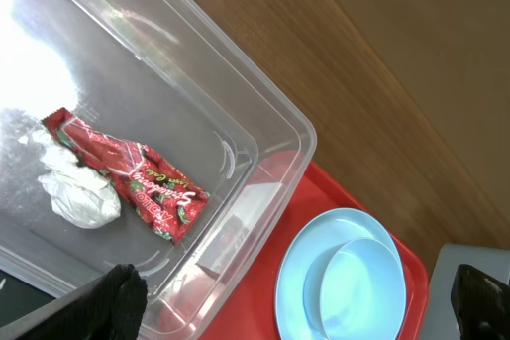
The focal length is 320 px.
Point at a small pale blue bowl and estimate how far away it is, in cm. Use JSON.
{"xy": [354, 295], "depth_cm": 38.2}
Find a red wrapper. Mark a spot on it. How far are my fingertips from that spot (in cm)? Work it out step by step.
Where the fingertips would meet: pixel (295, 281), depth: about 9.5 cm
Red wrapper: pixel (166, 200), depth: about 27.3 cm
Ahead = object depth - fingertip depth = 27.3 - 9.5 = 17.8 cm
Right of the fingertips: about -11.2 cm
Down from the fingertips: about -0.6 cm
Distance = sqrt(ahead^2 + right^2 + down^2) = sqrt(17.8^2 + (-11.2)^2 + (-0.6)^2) = 21.0 cm
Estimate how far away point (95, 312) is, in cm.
7.4
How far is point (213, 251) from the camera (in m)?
0.261
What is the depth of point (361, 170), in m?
0.432
